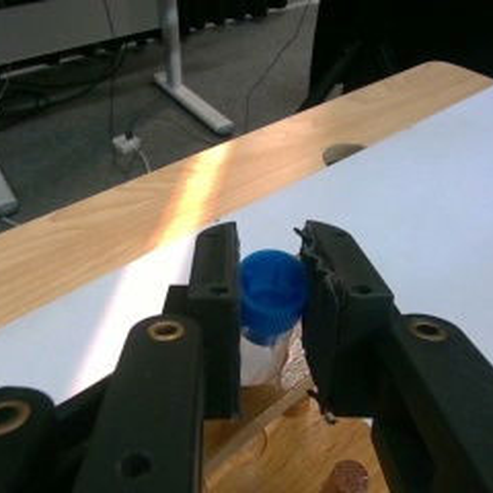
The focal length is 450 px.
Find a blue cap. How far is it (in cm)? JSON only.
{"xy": [272, 270], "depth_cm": 9.2}
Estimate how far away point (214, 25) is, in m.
2.24
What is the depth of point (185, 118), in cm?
161.9
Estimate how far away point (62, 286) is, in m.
0.28
